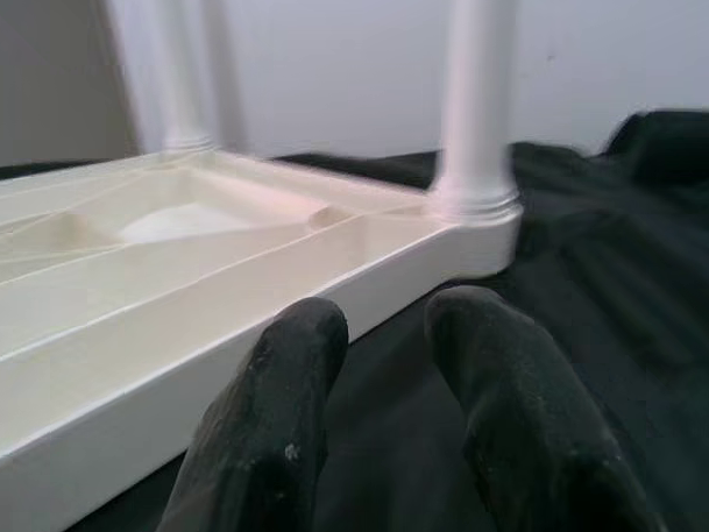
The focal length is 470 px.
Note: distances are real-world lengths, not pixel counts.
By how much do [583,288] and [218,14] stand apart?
49.3cm

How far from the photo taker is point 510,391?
6.6 cm

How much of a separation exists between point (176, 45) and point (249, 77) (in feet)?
0.396

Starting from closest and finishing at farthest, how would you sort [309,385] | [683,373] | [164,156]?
[309,385] → [683,373] → [164,156]

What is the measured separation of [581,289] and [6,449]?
0.252 metres

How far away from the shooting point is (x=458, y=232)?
240 millimetres

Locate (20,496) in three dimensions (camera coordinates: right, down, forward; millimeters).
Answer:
(-87, 60, 121)

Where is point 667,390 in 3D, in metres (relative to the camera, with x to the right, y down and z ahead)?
(0.118, 0.047, 0.178)

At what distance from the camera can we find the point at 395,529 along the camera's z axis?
0.122m

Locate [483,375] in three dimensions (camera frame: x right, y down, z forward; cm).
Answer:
(2.0, 1.7, 7.3)

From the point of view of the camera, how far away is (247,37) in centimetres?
53.4

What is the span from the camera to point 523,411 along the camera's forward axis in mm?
63

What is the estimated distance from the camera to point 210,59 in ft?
1.811

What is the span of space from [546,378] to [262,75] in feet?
1.821

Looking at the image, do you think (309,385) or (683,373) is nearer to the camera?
(309,385)

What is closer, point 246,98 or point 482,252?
point 482,252

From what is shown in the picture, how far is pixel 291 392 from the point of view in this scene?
0.210ft

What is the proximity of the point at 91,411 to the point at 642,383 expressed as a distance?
0.194 metres

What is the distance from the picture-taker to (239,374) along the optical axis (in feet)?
0.238

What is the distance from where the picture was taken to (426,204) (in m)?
0.258

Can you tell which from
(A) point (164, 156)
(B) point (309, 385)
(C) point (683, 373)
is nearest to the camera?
(B) point (309, 385)

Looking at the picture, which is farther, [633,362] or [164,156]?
[164,156]

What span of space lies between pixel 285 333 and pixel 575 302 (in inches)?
8.05
